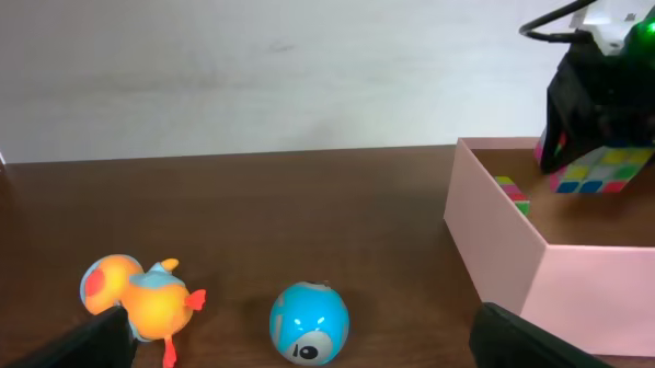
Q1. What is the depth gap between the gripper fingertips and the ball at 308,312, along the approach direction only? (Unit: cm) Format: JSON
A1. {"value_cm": 11.4}

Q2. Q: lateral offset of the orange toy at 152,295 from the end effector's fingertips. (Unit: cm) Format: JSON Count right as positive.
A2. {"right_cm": -11.7}

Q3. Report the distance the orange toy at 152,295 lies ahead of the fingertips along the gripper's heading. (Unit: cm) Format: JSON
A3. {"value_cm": 14.1}

